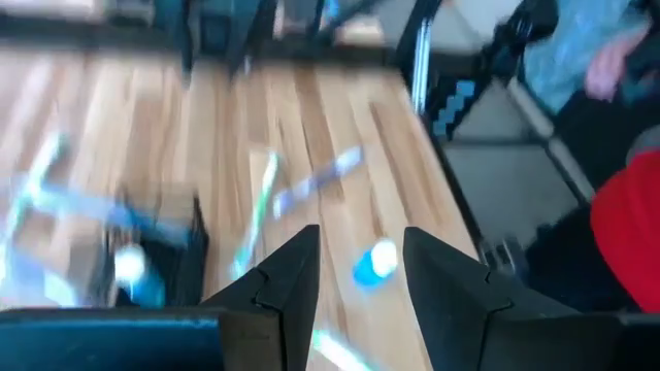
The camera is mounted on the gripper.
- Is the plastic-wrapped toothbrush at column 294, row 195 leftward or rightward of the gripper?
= left
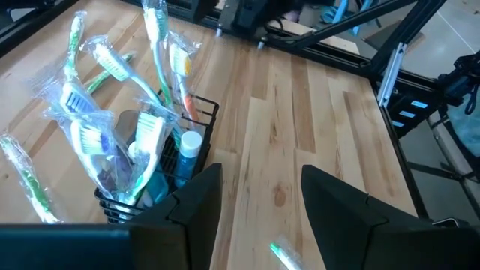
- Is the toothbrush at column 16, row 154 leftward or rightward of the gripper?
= left
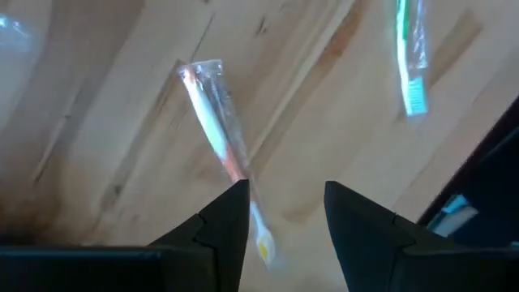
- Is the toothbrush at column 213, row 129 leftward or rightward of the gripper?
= left
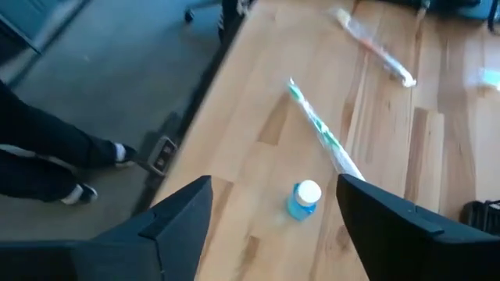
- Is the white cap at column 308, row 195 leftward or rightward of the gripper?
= right
